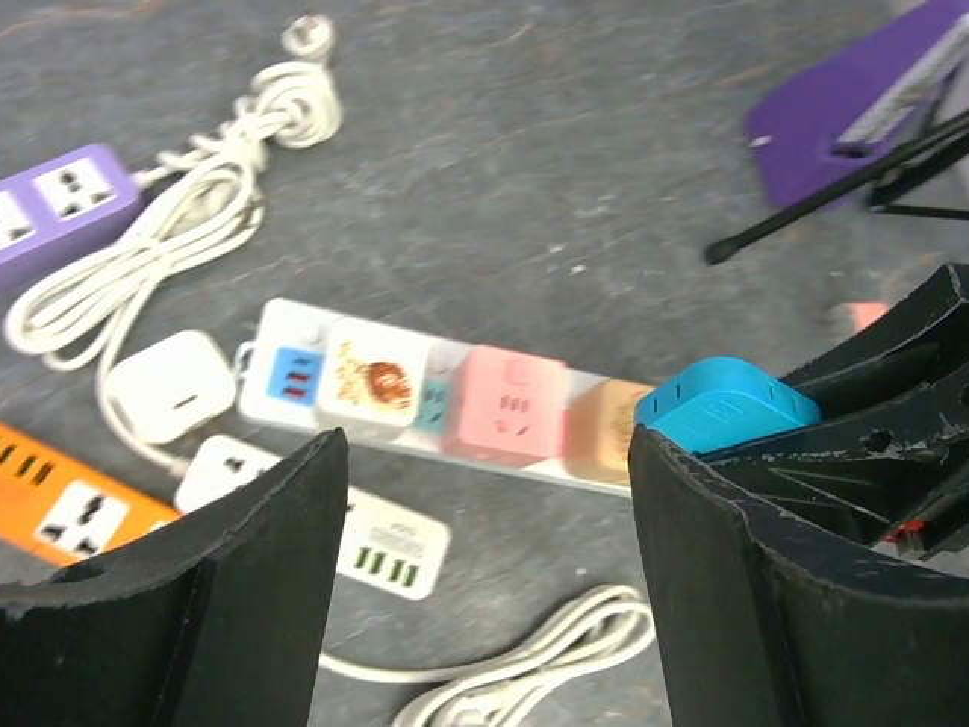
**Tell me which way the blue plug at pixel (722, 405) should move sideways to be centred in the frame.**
Left

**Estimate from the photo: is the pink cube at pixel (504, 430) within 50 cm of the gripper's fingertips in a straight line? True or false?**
True

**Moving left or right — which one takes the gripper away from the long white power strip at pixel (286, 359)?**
Right

